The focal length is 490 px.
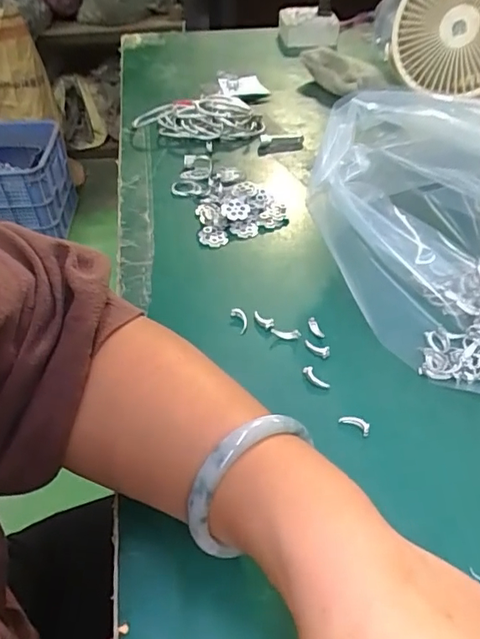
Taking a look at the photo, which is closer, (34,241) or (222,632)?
(222,632)

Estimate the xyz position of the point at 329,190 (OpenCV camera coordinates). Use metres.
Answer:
(0.074, -0.106, 0.408)

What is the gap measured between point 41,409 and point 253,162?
1.272 ft

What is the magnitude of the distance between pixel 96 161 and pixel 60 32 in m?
0.413

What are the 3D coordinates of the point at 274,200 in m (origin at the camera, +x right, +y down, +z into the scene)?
(0.033, -0.113, 0.471)

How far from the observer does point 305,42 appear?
0.791m

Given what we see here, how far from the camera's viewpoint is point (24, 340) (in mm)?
232

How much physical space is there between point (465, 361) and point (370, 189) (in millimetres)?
159

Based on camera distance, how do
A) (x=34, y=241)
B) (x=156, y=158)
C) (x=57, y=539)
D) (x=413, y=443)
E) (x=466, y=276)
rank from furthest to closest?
(x=156, y=158) > (x=57, y=539) > (x=466, y=276) > (x=413, y=443) > (x=34, y=241)

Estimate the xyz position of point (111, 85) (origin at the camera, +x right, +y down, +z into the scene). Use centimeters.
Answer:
(-44.1, -80.1, 169.3)

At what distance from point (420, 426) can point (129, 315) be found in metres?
0.190

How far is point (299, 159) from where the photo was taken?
554 millimetres

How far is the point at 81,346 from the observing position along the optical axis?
0.235 metres

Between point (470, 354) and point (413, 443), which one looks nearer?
point (413, 443)

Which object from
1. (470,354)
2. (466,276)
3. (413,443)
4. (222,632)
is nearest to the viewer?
(222,632)

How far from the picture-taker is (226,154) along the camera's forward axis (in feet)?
1.786

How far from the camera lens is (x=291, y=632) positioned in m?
0.231

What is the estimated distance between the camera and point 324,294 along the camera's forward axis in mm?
398

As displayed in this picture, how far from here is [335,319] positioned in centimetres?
38.2

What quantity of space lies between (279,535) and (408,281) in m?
0.273

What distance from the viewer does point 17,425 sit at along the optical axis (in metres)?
0.246

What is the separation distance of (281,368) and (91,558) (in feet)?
0.839
